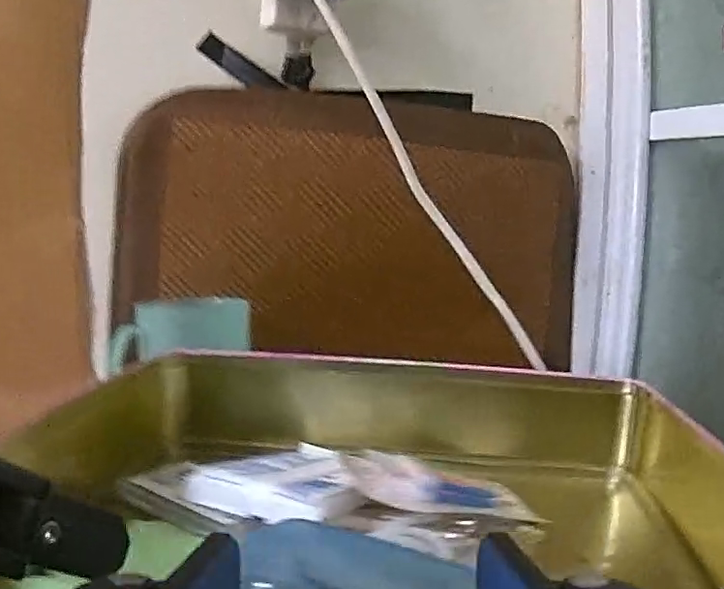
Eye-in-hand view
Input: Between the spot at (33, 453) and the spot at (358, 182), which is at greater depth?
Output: I think the spot at (358, 182).
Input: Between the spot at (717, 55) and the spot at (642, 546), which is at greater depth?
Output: I think the spot at (717, 55).
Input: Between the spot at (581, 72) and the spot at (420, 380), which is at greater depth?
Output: I think the spot at (581, 72).
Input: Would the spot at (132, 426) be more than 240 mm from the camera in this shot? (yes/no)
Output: Yes.
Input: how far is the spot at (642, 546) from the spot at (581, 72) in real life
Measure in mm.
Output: They're about 369 mm apart.
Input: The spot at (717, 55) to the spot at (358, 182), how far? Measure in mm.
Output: roughly 259 mm
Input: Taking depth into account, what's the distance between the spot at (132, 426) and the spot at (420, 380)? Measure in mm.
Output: Somewhere around 161 mm.
